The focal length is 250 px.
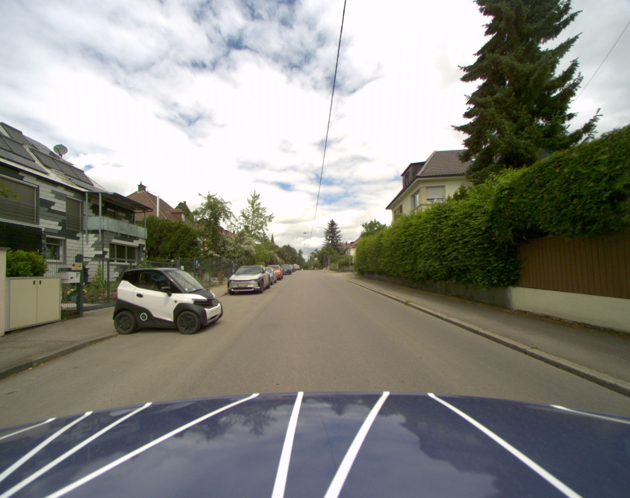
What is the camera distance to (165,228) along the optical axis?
79.5 feet

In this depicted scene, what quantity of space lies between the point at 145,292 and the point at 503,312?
976 cm

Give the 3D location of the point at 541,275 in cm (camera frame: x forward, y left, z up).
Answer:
(625, -532, -65)

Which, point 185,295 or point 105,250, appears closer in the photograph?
point 185,295

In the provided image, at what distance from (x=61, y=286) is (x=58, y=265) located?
0.56 m

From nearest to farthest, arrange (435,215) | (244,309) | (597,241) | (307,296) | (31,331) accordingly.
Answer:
(597,241) < (31,331) < (244,309) < (435,215) < (307,296)

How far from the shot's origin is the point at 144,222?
24167 mm

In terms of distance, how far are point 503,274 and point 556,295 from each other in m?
1.31

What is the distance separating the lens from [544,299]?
20.0 feet

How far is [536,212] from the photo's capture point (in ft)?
18.4

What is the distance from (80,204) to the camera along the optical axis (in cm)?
1678

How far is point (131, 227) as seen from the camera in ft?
64.4

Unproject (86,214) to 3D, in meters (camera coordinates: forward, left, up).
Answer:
(16.57, 15.59, 2.30)

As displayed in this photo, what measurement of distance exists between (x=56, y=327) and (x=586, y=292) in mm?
12058

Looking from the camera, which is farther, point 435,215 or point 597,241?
point 435,215

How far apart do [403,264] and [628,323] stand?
8.34m

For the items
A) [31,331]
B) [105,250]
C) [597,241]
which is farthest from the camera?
[105,250]

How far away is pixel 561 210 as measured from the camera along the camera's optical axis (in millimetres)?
5020

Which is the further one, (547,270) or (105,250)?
(105,250)

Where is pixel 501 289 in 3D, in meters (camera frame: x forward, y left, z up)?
(7.22, -5.10, -1.13)

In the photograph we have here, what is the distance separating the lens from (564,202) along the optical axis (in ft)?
16.3

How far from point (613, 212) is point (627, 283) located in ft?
4.36

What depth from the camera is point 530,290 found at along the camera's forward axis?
259 inches
